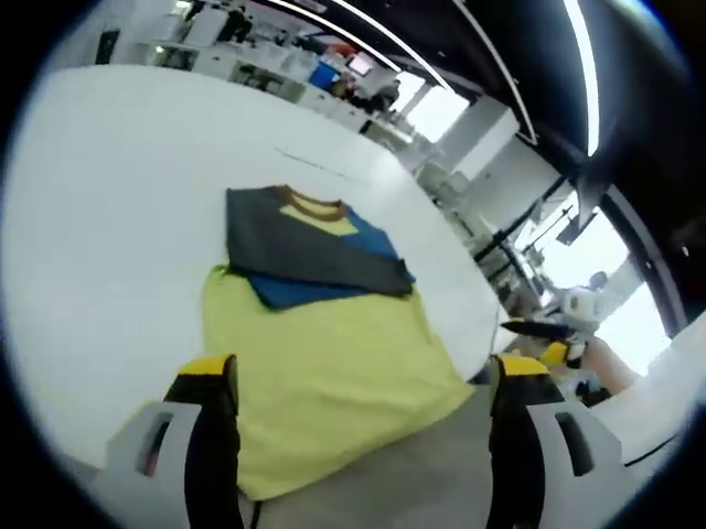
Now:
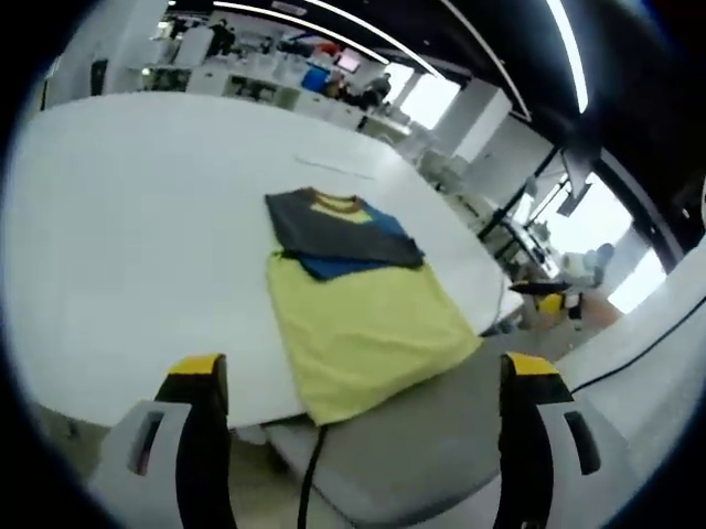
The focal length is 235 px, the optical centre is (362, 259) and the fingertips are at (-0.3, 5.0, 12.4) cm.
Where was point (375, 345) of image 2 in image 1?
[334, 401]
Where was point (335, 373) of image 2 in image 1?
[276, 437]
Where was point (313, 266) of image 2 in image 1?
[267, 289]
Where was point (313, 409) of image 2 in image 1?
[245, 482]
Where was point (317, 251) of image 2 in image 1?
[276, 269]
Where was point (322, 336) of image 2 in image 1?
[264, 387]
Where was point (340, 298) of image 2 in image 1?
[297, 334]
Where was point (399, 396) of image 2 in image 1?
[360, 461]
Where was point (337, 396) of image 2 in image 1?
[275, 466]
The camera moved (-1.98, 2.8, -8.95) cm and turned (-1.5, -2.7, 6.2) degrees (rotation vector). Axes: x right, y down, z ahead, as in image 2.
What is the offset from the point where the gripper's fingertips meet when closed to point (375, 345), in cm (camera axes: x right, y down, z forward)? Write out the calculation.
In image 1: (334, 401)
Lens distortion: too large to triangulate
Depth by eye ≈ 30.3 cm
Right of the camera ≈ 1.8 cm
Down from the camera ≈ 11.7 cm
From the fingertips = (right, down, depth) - fingertips = (1.8, 11.7, 30.3) - (-0.3, 5.0, 12.4) = (2.1, 6.7, 17.9) cm
Is that point where the fingertips would close? no
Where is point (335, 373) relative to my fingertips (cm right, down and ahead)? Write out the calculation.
In image 1: (276, 437)
Lens distortion: too large to triangulate
Depth by eye ≈ 24.6 cm
Right of the camera ≈ -3.1 cm
Down from the camera ≈ 13.1 cm
From the fingertips = (right, down, depth) - fingertips = (-3.1, 13.1, 24.6) - (-0.3, 5.0, 12.4) = (-2.8, 8.1, 12.2) cm
Is that point where the fingertips would close? no
